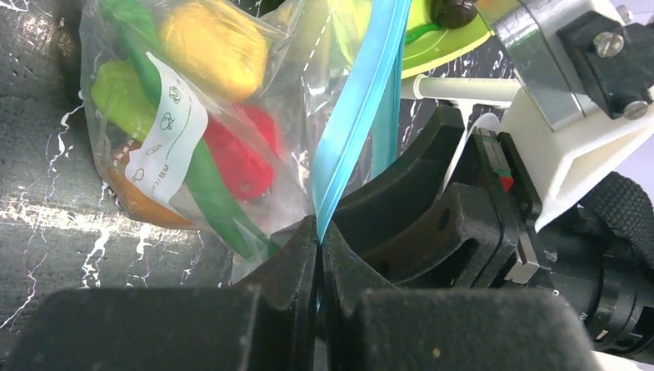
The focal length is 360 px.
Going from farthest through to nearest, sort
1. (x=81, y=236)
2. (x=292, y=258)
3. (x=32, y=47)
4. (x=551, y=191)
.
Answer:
(x=81, y=236) > (x=32, y=47) > (x=551, y=191) > (x=292, y=258)

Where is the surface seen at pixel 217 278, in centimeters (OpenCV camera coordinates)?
(-11.8, 10.0, 38.7)

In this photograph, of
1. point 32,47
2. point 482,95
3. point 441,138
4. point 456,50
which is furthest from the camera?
point 456,50

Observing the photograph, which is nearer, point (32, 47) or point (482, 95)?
point (32, 47)

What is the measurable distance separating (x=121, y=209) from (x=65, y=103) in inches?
3.68

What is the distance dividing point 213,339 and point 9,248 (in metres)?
0.320

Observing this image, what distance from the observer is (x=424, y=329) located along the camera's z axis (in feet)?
0.103

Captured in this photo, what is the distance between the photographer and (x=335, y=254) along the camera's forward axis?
0.103 meters

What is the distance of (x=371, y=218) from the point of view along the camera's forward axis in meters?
0.177

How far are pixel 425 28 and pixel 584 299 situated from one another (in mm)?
488

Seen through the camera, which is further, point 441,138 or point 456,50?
point 456,50

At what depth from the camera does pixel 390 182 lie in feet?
0.548

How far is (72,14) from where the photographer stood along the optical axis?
0.840ft

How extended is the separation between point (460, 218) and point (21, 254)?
313 mm

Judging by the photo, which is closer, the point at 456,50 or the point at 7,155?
the point at 7,155

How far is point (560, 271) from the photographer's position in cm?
13.5

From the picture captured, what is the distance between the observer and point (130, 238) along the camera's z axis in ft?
1.035

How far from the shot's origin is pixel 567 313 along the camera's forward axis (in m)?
0.033

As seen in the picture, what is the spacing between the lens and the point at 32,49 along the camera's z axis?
0.803ft

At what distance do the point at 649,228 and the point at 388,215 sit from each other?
10.4cm

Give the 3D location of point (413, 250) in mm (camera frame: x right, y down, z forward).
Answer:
(31, 23, 127)

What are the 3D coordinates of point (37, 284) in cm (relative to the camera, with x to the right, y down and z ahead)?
(-22.5, 7.7, 27.5)
